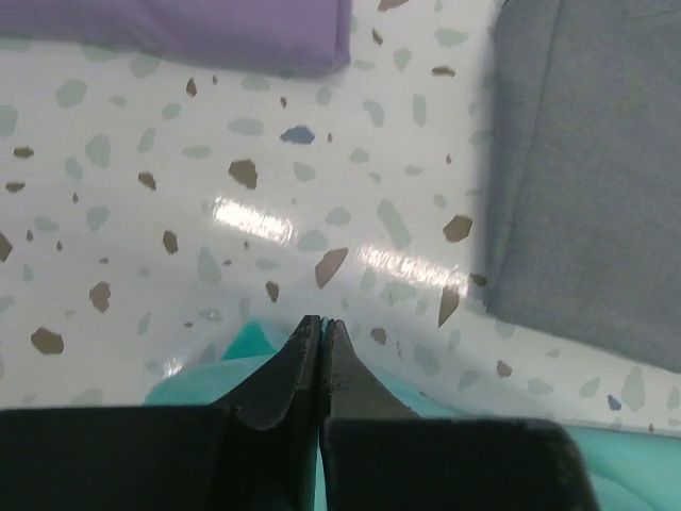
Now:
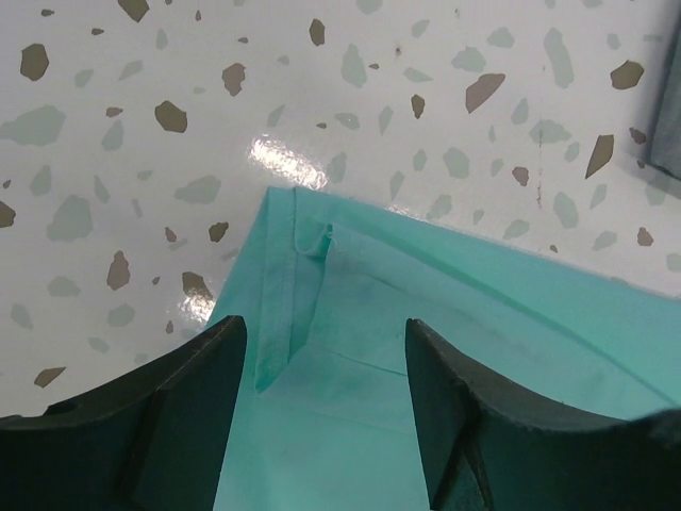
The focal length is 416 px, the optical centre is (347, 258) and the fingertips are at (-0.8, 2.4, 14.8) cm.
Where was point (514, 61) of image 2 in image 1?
[353, 234]
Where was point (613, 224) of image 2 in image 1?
[472, 362]
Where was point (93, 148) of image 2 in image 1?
out of view
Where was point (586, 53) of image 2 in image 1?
[418, 216]
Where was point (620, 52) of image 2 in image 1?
[448, 209]
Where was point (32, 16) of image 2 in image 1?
out of view
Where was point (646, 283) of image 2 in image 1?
[513, 410]
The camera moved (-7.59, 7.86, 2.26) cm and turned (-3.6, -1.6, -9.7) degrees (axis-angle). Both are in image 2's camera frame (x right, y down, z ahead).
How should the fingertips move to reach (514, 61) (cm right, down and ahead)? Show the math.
Same point in image 1: (353, 234)
Lens distortion: small
Corrected for the turn = (353, 234) rotated by (3.6, 1.6, 9.7) degrees = (371, 210)
Parallax in y = 210 - 61 = 149 px
Pixels from centre = 210 - 258 = -48 px
Depth = (focal length × move down - pixels from centre × move ahead) / parallax = (416 × 7.86 - (-48) × 2.26) / 149 = (3269.76 - (-108.48)) / 149 = 3378.24 / 149 = 22.7 cm
Right of the camera ≈ 9.2 cm
Down from the camera ≈ -10.9 cm
From the fingertips = (right, down, depth) - fingertips = (9.2, -10.9, 22.7) - (-0.8, 2.4, 14.8) = (10.0, -13.3, 7.9) cm
Between the fingers? no
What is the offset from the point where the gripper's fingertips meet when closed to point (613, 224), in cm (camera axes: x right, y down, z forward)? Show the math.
Same point in image 1: (472, 362)
Lens distortion: small
Corrected for the turn = (472, 362) rotated by (3.6, 1.6, 9.7) degrees = (466, 356)
Parallax in x = 466 - 613 = -147 px
Pixels from centre = 466 - 347 = 119 px
Depth = (focal length × move right - pixels from centre × move ahead) / parallax = (416 × (-7.59) - 119 × 2.26) / (-147) = (-3157.44 - 268.94) / (-147) = -3426.38 / (-147) = 23.3 cm
Right of the camera ≈ 15.1 cm
Down from the camera ≈ -2.0 cm
From the fingertips = (right, down, depth) - fingertips = (15.1, -2.0, 23.3) - (-0.8, 2.4, 14.8) = (15.9, -4.4, 8.5) cm
Between the fingers? no
